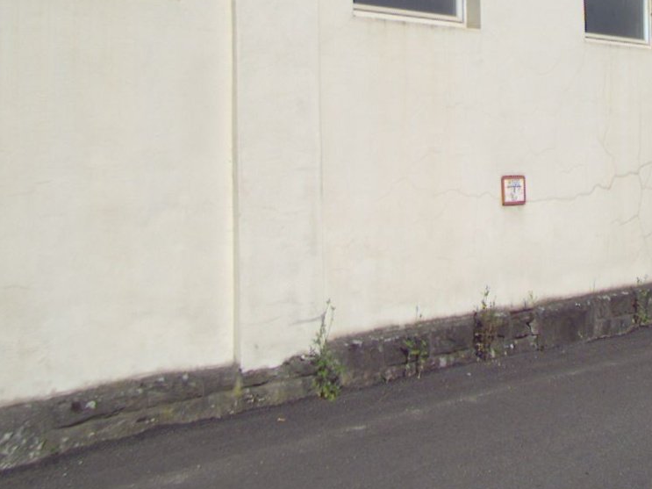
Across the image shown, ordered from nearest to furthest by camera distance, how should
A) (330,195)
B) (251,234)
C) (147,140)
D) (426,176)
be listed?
(147,140) → (251,234) → (330,195) → (426,176)

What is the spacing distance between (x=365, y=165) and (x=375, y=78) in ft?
1.81

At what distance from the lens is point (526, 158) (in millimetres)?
6490

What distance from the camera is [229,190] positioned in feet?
16.6

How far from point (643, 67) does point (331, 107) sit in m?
3.36

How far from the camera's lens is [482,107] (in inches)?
244

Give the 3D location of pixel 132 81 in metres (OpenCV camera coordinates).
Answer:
(-1.03, -0.83, 4.65)

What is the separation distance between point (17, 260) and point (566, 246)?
413cm

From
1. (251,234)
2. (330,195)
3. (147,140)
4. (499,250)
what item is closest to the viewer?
(147,140)

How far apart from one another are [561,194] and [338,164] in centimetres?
215

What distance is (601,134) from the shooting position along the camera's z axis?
276 inches

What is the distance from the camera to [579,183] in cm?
687

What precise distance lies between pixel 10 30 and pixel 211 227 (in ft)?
4.80

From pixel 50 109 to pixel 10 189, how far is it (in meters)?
0.42

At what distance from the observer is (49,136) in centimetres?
444

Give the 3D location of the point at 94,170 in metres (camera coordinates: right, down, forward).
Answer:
(-1.19, -0.37, 4.59)

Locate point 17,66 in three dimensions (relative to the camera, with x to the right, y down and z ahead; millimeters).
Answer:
(-1490, -836, 4282)

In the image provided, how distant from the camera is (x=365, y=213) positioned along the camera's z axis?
5.63 metres

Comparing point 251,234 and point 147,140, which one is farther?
point 251,234

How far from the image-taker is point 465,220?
615 centimetres

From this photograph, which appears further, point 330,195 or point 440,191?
point 440,191

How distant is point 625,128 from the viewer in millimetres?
7179

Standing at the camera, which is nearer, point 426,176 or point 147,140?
point 147,140
